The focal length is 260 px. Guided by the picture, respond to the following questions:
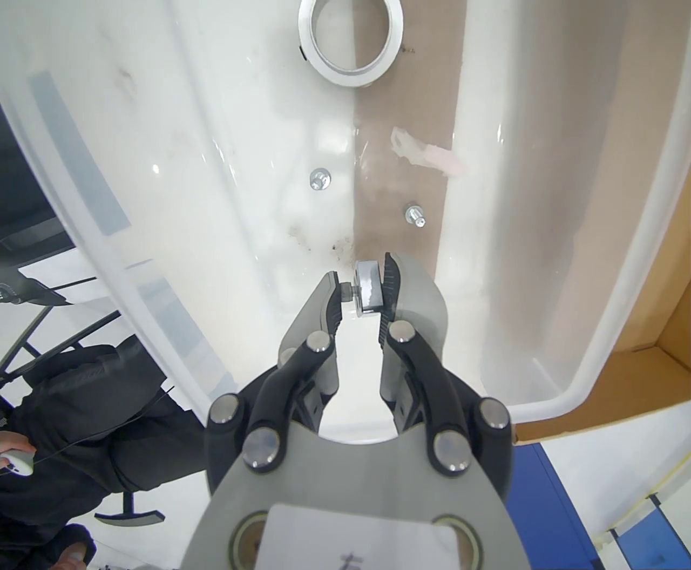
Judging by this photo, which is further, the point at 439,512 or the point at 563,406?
the point at 563,406

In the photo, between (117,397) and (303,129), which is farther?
(117,397)

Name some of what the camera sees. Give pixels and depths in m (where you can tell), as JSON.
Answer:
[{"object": "metal ring", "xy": [350, 41]}, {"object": "small flanged metal bolt", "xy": [368, 293], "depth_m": 0.124}, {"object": "clear plastic tray", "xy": [550, 310]}]

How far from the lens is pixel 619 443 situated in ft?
6.27

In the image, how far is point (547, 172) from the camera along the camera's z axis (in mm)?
138

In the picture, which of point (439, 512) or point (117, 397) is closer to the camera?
point (439, 512)

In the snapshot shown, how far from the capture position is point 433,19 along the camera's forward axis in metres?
0.13

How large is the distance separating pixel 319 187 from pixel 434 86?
85 mm

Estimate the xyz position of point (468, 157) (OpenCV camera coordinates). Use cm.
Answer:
(7.3, -7.1, 16.2)

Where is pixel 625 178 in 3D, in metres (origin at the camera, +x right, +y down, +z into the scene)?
(0.101, -0.034, 0.092)

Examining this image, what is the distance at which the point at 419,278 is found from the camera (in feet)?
0.36

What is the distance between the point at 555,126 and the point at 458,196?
0.06 metres

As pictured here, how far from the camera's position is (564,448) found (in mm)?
1795

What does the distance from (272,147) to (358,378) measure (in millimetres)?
219

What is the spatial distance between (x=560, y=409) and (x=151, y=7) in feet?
0.97

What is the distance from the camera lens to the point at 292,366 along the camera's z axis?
81 mm

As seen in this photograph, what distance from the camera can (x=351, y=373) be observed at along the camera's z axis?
0.26 meters

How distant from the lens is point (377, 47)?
131 millimetres
